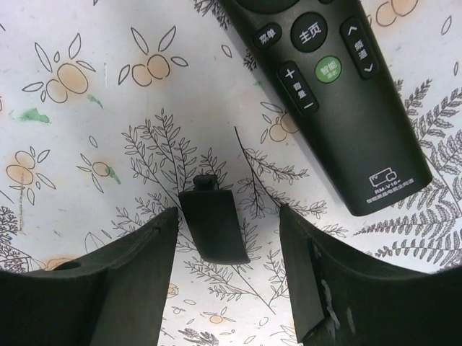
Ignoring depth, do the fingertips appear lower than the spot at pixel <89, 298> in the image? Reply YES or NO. NO
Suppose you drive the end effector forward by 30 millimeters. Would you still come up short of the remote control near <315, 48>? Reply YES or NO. NO
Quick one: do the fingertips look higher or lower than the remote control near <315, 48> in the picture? lower
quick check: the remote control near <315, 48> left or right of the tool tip right
